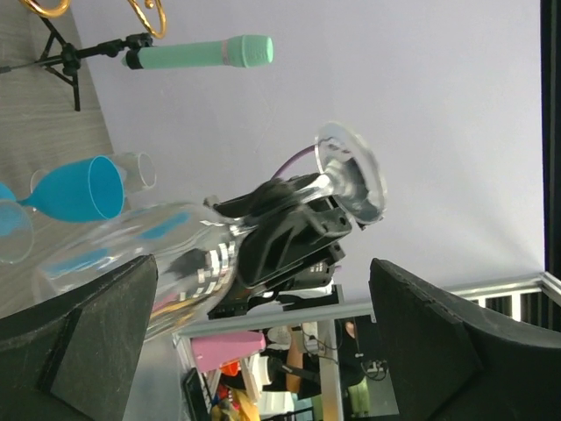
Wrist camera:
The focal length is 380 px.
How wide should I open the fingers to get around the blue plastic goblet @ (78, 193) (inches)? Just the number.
2.8

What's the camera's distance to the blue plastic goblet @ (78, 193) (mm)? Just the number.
456

